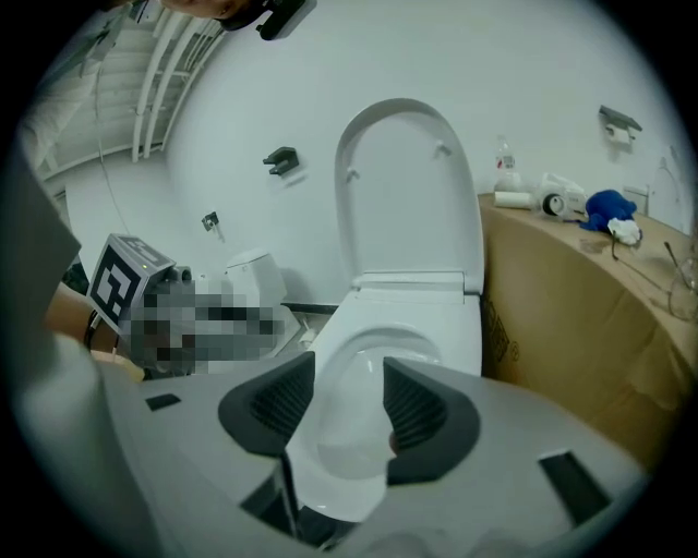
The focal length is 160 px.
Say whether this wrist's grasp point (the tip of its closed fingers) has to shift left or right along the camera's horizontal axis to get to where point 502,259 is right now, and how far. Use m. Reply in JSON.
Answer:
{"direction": "right", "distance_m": 0.294}

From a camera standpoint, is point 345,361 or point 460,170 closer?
point 460,170

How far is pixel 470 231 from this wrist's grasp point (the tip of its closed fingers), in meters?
0.38

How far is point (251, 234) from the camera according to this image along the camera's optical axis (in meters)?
1.14

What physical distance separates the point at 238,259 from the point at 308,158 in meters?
0.70

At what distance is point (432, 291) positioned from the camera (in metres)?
0.40

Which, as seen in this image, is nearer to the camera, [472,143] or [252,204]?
[472,143]

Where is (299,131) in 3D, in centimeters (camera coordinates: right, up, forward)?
(-25.8, 72.0, 64.6)

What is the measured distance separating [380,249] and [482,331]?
36.4 cm

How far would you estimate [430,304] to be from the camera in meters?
0.37

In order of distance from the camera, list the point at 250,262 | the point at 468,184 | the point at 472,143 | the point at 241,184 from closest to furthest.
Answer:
1. the point at 468,184
2. the point at 472,143
3. the point at 250,262
4. the point at 241,184

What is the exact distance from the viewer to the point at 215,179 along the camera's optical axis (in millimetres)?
1022

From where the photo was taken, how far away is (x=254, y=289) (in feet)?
2.86

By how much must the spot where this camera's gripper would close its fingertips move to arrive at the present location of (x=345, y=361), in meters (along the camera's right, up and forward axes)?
(-0.008, -0.175, 0.300)

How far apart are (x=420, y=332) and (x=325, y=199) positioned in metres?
0.73

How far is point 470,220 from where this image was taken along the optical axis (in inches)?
12.26

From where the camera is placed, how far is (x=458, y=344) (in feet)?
0.83

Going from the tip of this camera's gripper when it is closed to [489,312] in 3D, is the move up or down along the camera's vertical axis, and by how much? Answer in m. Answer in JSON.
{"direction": "down", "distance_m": 0.034}

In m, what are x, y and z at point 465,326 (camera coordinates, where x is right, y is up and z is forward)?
(0.225, -0.101, 0.279)

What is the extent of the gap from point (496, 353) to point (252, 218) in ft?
4.63

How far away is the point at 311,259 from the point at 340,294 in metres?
0.29

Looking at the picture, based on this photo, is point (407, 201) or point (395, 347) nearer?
point (407, 201)

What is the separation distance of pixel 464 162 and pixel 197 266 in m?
2.99

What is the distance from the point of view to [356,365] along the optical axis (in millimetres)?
441

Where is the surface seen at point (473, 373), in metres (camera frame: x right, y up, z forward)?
(0.190, -0.152, 0.196)

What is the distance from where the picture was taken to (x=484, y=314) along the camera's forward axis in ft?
1.11

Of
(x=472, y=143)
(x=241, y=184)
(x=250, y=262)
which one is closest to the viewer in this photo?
(x=472, y=143)
